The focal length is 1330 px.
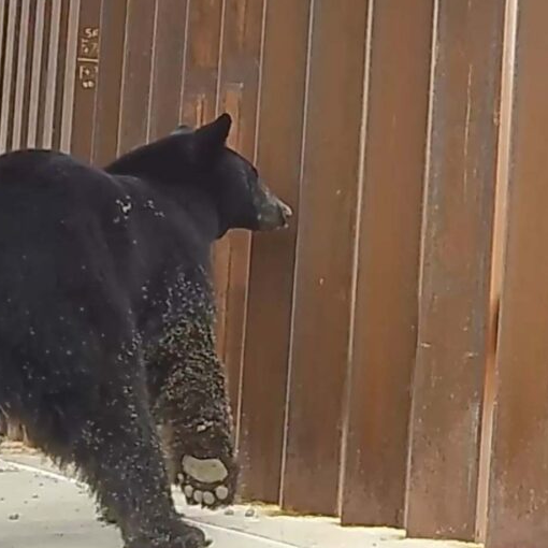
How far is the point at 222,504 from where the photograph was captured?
3.27 metres

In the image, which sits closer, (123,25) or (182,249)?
(182,249)

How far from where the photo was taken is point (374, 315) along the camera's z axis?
325 cm

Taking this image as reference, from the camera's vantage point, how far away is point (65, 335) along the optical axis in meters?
2.71

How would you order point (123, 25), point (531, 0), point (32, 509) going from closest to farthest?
point (531, 0) < point (32, 509) < point (123, 25)

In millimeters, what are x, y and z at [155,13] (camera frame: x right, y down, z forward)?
(-390, -856, 4385)

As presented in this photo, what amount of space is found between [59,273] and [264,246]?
1084 millimetres

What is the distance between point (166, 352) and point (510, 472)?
3.00 ft

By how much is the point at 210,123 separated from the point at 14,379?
1.41 meters

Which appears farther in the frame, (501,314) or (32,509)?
(32,509)

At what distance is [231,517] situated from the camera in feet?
11.1

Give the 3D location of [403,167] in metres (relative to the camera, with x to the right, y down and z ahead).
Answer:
(0.31, -0.26, 3.22)

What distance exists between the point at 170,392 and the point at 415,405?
2.06 ft

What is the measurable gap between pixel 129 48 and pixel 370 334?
1.71 metres

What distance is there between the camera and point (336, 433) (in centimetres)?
339

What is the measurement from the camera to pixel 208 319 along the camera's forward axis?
331 cm

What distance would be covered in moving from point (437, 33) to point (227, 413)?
106 centimetres

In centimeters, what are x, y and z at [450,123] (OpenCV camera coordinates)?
(40, -35, 305)

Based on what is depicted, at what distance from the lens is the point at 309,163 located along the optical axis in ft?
11.5

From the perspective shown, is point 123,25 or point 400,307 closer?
point 400,307

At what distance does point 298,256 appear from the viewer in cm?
354

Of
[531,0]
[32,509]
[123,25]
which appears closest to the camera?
[531,0]

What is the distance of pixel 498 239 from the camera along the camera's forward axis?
2.98m
